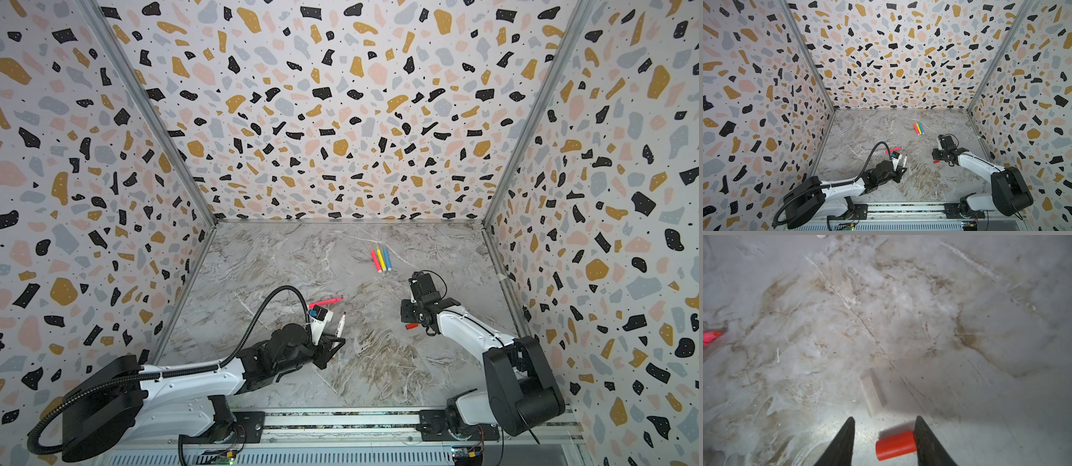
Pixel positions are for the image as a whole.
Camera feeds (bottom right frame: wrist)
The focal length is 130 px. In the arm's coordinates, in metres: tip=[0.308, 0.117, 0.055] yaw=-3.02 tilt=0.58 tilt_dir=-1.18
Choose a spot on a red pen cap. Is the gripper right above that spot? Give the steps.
Red pen cap: at (895, 445)
Where the gripper would land: (889, 404)
Error right in the image: about 0.007 m
Error up in the image: about -0.031 m
Image right, in the arm's axes = (cos(yaw), sin(yaw)) = (cos(-3.02), sin(-3.02)) = (-0.993, -0.121)
Image up, in the arm's axes = (-sin(yaw), cos(yaw)) = (0.121, -0.993)
Move = error right * image right + error up * image up = 0.007 * (-0.993, -0.121) + (-0.031) * (0.121, -0.993) = (-0.011, 0.030) m
Target = tip + move = (0.308, 0.117) + (-0.011, 0.030) = (0.297, 0.147) m
Distance to move = sqrt((-0.011)^2 + 0.030^2) = 0.032 m
Lined up (within 0.02 m)? 0.032 >= 0.02, so no
